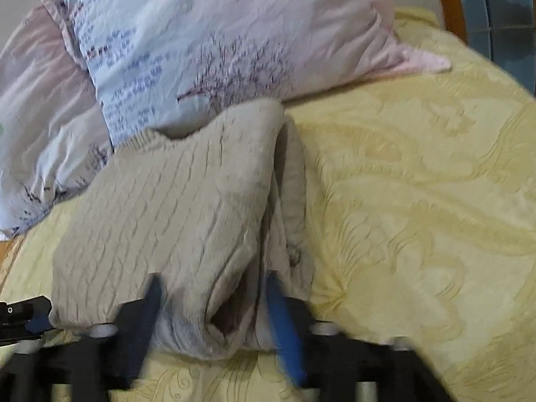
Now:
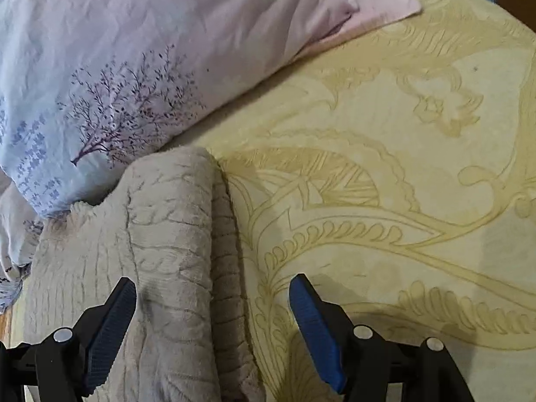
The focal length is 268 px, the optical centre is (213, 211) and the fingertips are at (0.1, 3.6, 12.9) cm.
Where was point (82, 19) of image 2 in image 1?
[232, 1]
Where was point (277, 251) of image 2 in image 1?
[333, 175]
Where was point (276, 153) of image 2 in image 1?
[338, 126]
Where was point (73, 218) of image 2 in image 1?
[148, 147]
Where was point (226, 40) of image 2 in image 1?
[322, 51]
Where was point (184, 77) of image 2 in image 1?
[289, 64]
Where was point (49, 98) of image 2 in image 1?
[183, 43]
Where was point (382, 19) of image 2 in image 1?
[421, 68]
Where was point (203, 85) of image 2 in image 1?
[298, 74]
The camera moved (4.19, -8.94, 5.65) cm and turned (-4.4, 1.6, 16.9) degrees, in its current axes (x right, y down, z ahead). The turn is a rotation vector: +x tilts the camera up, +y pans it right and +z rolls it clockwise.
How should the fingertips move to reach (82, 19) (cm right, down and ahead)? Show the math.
Same point in image 1: (232, 1)
Lens distortion: too large to triangulate
Estimated depth ≈ 13.8 cm
Right of the camera ≈ -9.4 cm
Down from the camera ≈ -13.7 cm
From the fingertips = (right, down, depth) - fingertips = (-9.4, -13.7, 13.8) - (0.1, 3.6, 12.9) = (-9.5, -17.3, 0.9) cm
Would the fingertips close on that exact spot? no
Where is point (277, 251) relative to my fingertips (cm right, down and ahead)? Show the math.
Same point in image 1: (333, 175)
Lens distortion: too large to triangulate
Estimated depth ≈ 13.7 cm
Right of the camera = (x - centre x) · depth / focal length = (277 - 213) · 13.7 / 268 = 3.3 cm
Down from the camera = (y - centre y) · depth / focal length = (251 - 211) · 13.7 / 268 = 2.0 cm
From the fingertips = (right, down, depth) - fingertips = (3.3, 2.0, 13.7) - (0.1, 3.6, 12.9) = (3.2, -1.6, 0.8) cm
Would the fingertips close on that exact spot? maybe
